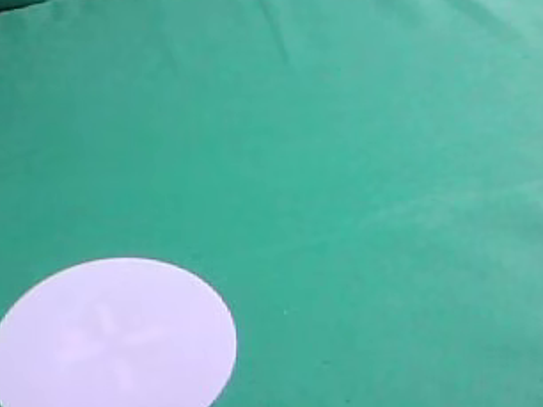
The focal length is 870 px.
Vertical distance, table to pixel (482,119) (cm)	0
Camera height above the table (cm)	32
